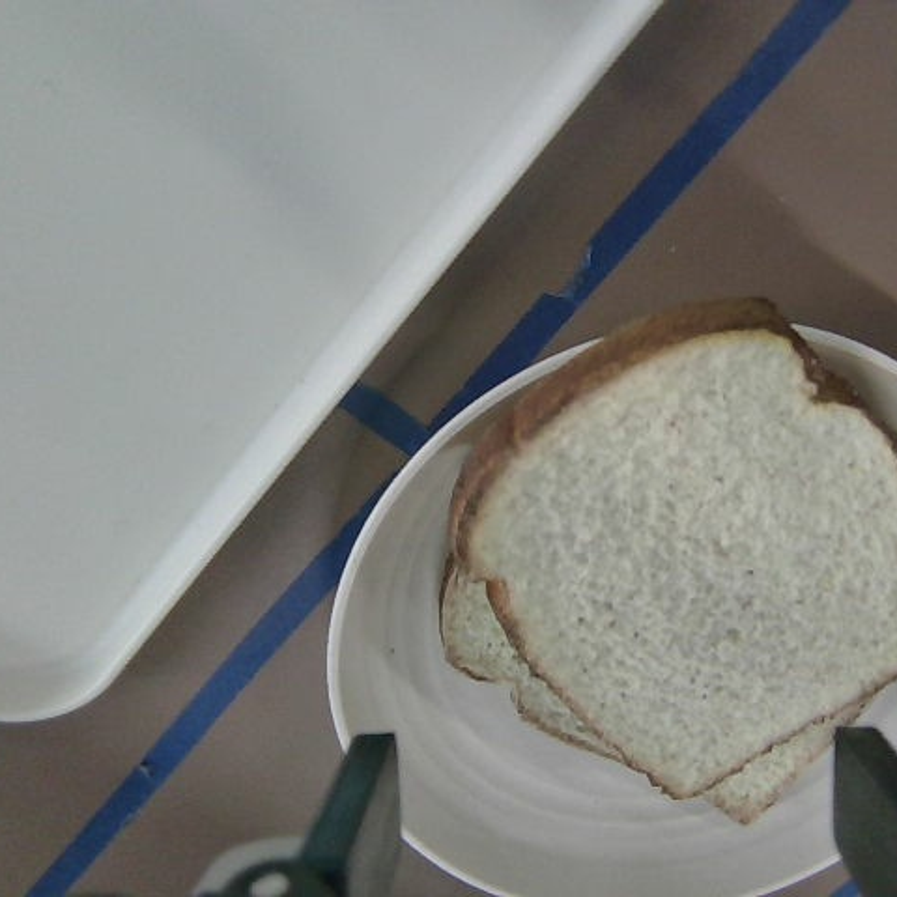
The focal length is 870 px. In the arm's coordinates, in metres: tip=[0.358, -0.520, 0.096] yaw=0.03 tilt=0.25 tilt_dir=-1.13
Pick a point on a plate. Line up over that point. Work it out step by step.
Plate: at (516, 811)
Spot straight below the gripper: (575, 619)
Offset right in the picture ≈ -0.015 m
Offset up in the picture ≈ -0.092 m
Picture right, in the arm's axes = (cos(yaw), sin(yaw)) = (cos(0.03), sin(0.03)) = (1.000, 0.030)
Picture up, in the arm's axes = (-sin(yaw), cos(yaw)) = (-0.030, 1.000)
Move = offset right × picture right + offset up × picture up = -0.015 × (1.000, 0.030) + (-0.092) × (-0.030, 1.000) = (-0.012, -0.092) m
Goal = tip + move = (0.358, -0.520) + (-0.012, -0.092) = (0.346, -0.612) m
Length of the move = √((-0.012)² + (-0.092)²) = 0.093 m
Lined up before the move (within 0.02 m)? 0.093 ≥ 0.02, so no
